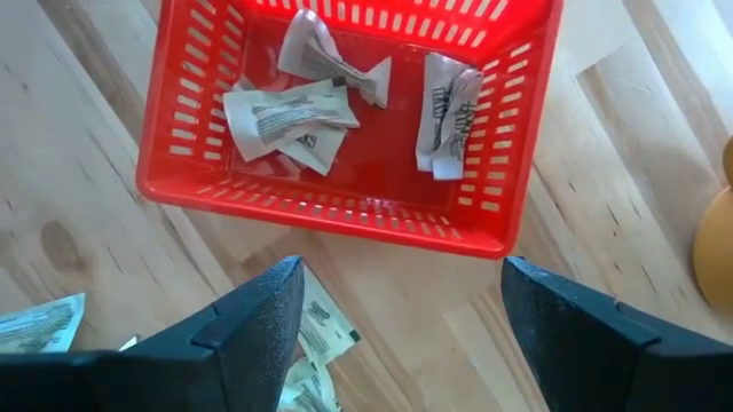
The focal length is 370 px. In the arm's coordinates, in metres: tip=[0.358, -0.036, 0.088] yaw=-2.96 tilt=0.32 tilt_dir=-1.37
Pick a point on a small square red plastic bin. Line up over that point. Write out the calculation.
Small square red plastic bin: pixel (378, 200)
Where the gripper would land: (400, 249)
Error right in the picture ~ -0.009 m
Error up in the picture ~ 0.019 m
Picture right, in the arm's axes = (cos(yaw), sin(yaw)) = (cos(-2.96), sin(-2.96)) = (-0.984, -0.181)
Picture up, in the arm's axes = (-sin(yaw), cos(yaw)) = (0.181, -0.984)
Move = error right * picture right + error up * picture up = -0.009 * (-0.984, -0.181) + 0.019 * (0.181, -0.984) = (0.012, -0.017) m
Goal = tip + move = (0.358, -0.036) + (0.012, -0.017) = (0.370, -0.053) m
Distance to move = sqrt(0.012**2 + (-0.017)**2) = 0.021 m
Lined up before the move (within 0.02 m)? 0.021 >= 0.02, so no
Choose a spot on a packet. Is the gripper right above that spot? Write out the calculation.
Packet: pixel (312, 61)
Where the gripper would land: (400, 249)
Error right in the picture ~ -0.042 m
Error up in the picture ~ 0.089 m
Picture right, in the arm's axes = (cos(yaw), sin(yaw)) = (cos(-2.96), sin(-2.96)) = (-0.984, -0.181)
Picture up, in the arm's axes = (-sin(yaw), cos(yaw)) = (0.181, -0.984)
Move = error right * picture right + error up * picture up = -0.042 * (-0.984, -0.181) + 0.089 * (0.181, -0.984) = (0.057, -0.080) m
Goal = tip + move = (0.358, -0.036) + (0.057, -0.080) = (0.415, -0.116) m
Distance to move = sqrt(0.057**2 + (-0.080)**2) = 0.098 m
Lined up (within 0.02 m)? 0.098 >= 0.02, so no
